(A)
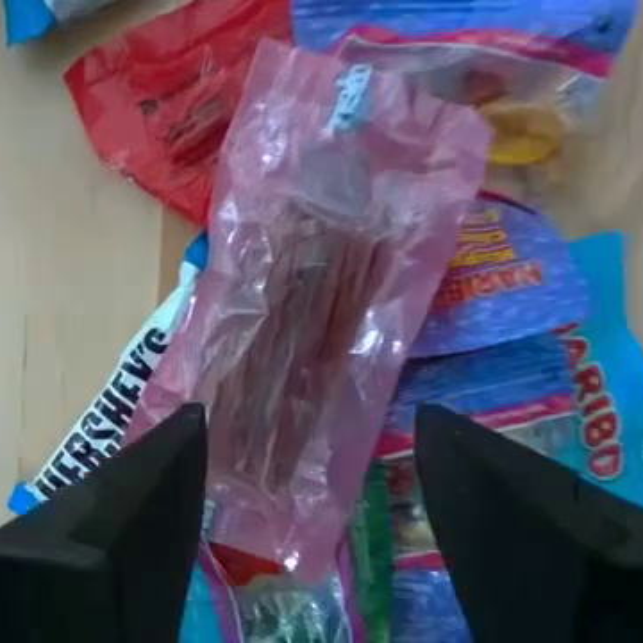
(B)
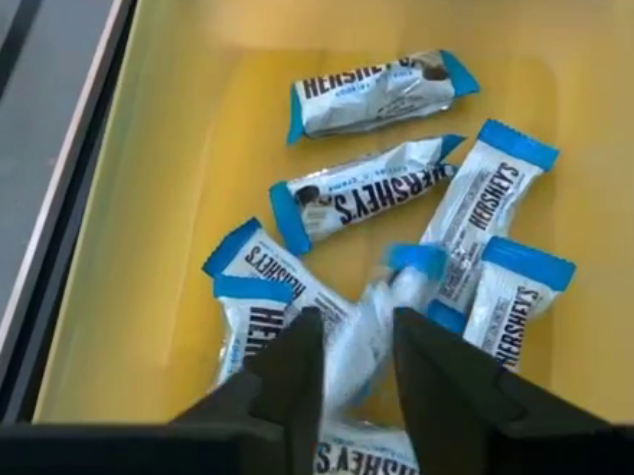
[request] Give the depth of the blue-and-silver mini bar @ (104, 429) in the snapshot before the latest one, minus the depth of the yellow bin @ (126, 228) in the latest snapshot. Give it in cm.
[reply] -4.9 cm
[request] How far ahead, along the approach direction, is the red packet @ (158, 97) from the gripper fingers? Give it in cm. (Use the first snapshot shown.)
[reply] 4.9 cm
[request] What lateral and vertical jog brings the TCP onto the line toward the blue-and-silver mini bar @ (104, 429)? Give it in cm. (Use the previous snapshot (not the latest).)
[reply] 4.9 cm to the left, 1.7 cm down
